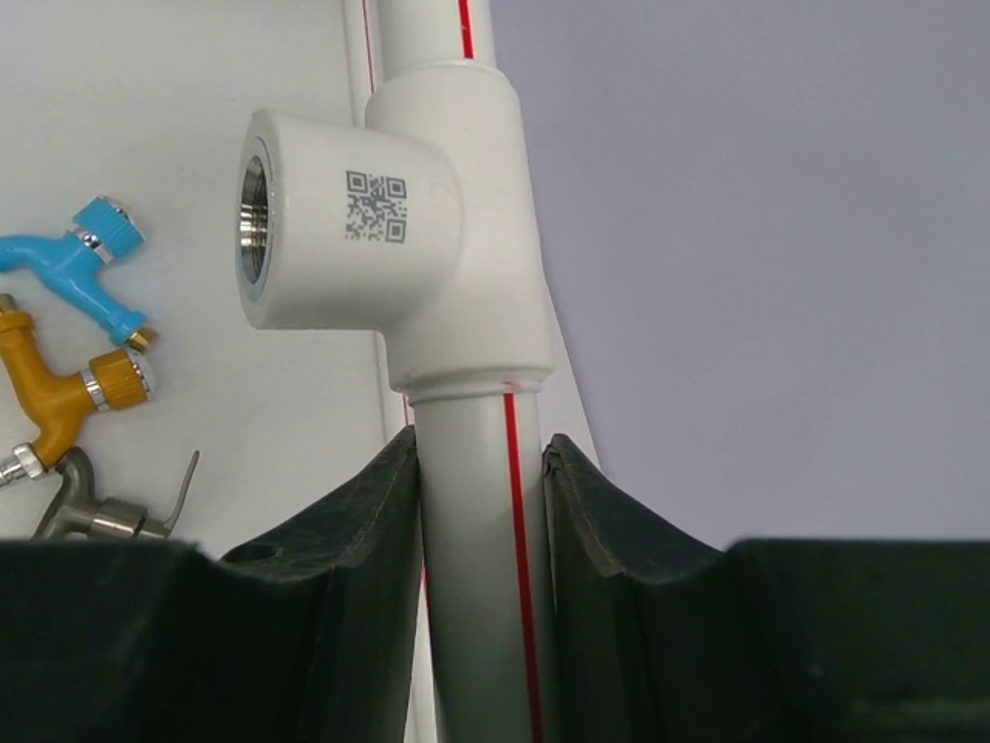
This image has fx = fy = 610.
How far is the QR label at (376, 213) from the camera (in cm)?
10.3
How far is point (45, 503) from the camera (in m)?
0.378
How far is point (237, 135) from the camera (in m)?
0.493
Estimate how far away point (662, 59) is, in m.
0.528
